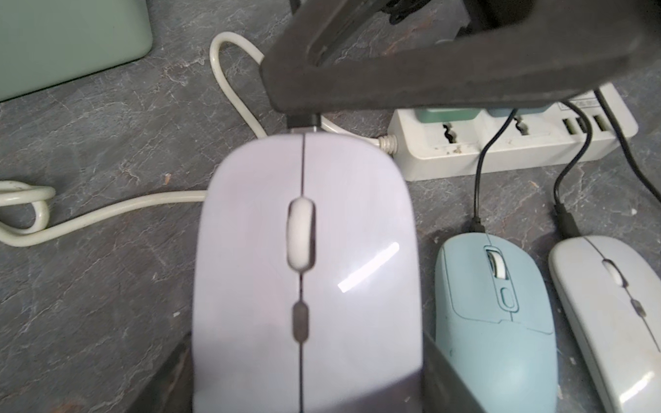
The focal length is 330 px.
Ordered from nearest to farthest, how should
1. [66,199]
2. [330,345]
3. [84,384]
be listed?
[330,345] → [84,384] → [66,199]

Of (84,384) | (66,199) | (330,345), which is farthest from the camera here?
(66,199)

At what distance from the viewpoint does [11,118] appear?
0.781 ft

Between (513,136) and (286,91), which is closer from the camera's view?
(286,91)

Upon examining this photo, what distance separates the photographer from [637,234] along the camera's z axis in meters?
0.240

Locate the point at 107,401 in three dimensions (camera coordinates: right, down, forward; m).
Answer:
(-0.126, 0.102, 0.185)

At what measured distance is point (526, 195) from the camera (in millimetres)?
245

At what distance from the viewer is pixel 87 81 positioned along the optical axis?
0.833 feet

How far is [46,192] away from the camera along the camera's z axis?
0.664ft

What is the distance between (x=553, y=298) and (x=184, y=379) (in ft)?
0.740

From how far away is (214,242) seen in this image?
8.1cm

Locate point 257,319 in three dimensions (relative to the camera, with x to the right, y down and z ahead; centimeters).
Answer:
(-1.7, 2.4, 7.7)

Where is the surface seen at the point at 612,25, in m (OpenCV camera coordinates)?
(0.048, -0.029, 0.058)

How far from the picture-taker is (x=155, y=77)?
260 mm

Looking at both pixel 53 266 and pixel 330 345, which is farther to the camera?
pixel 53 266

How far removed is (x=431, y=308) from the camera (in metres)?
0.217

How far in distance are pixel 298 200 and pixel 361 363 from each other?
3.7 centimetres

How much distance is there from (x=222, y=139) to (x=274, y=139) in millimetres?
175

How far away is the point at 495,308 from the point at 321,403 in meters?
0.139

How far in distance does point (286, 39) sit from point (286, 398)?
0.081m

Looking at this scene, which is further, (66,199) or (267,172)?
(66,199)

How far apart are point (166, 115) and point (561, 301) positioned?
29.8cm

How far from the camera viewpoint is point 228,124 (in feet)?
0.817
